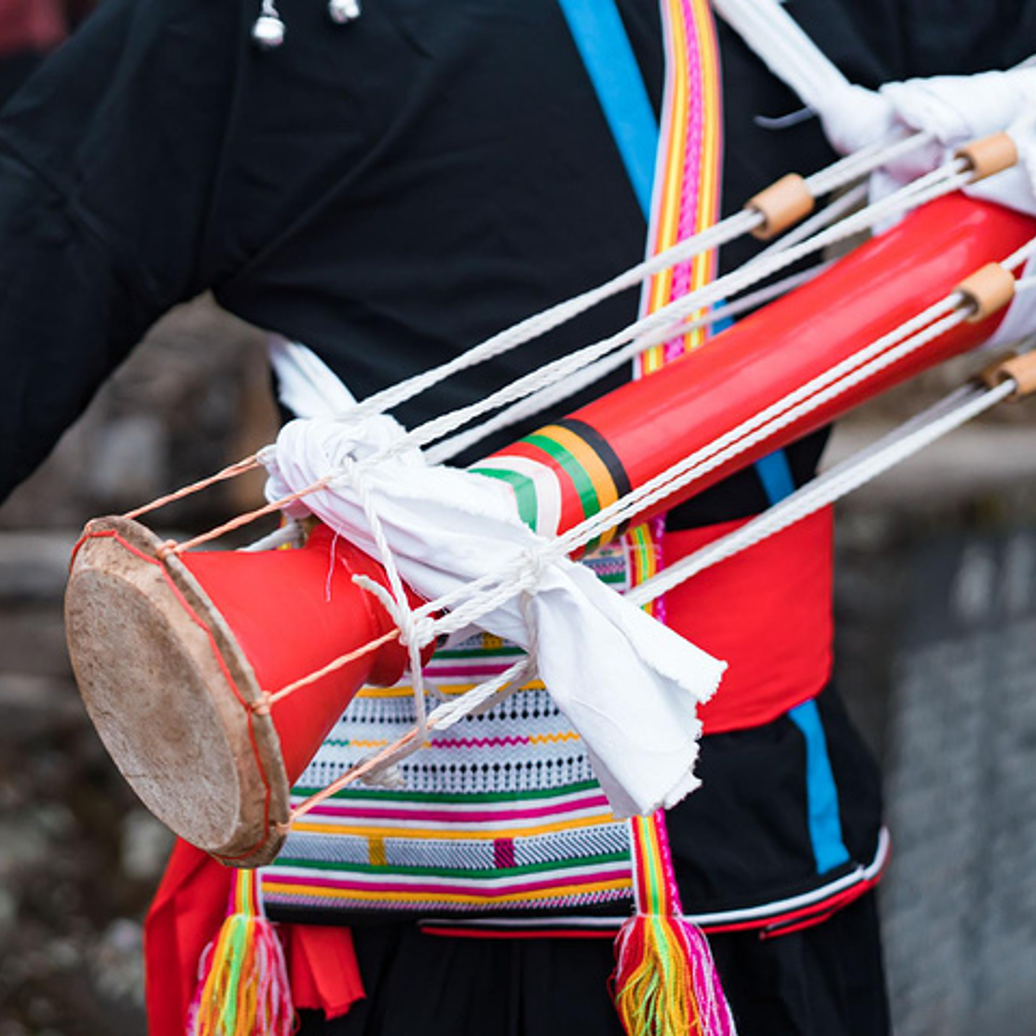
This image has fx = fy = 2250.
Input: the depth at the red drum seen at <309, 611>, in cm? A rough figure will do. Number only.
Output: 118
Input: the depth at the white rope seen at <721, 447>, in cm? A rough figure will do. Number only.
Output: 130
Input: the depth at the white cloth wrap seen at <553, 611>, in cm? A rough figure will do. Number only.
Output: 120
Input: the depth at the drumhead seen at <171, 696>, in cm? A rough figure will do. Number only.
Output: 114
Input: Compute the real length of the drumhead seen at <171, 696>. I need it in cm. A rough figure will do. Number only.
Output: 19
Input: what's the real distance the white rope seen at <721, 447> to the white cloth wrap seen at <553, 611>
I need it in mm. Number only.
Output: 167
